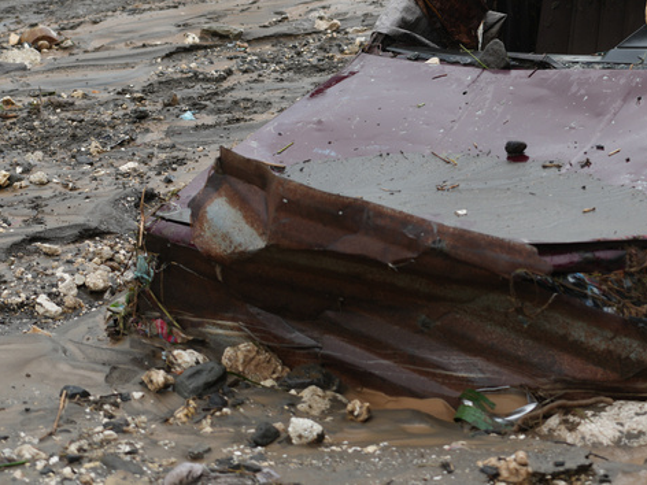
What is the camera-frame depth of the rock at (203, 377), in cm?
429.6
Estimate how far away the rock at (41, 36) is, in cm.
800.7
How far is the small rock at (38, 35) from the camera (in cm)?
800.7
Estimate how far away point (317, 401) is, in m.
4.141
